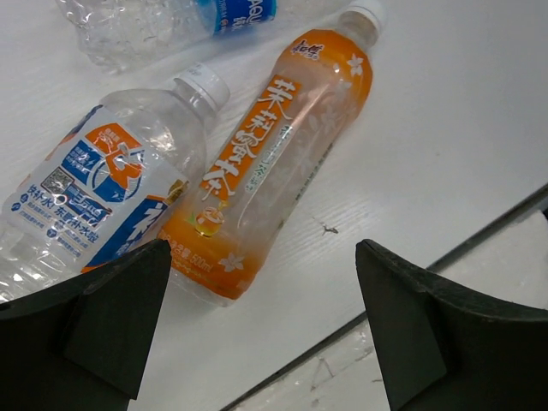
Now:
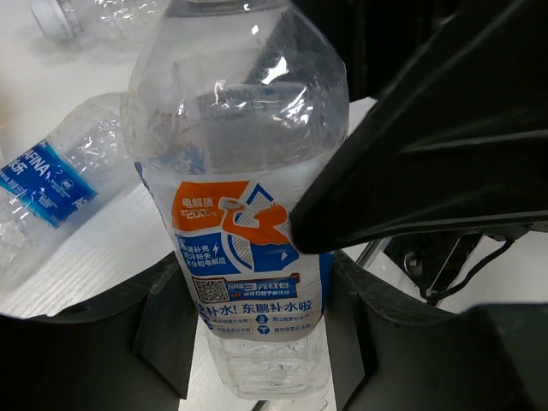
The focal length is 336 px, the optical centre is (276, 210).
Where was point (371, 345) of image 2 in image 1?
on the gripper
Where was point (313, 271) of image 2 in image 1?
moved
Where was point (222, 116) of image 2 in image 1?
moved
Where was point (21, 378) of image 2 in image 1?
on the gripper
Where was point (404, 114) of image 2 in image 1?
out of view
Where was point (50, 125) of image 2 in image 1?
out of view
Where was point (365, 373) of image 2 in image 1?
on the gripper
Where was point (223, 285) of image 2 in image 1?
moved
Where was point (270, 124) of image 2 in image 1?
moved
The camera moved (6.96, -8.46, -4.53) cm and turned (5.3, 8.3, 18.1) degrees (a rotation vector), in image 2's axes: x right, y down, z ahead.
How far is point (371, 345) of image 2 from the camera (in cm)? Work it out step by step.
In image 1: it moves with the camera, so can't triangulate
Depth: about 7.2 cm
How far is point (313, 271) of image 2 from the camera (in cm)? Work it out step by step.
In image 1: it moved, so can't triangulate
Depth: about 10.4 cm
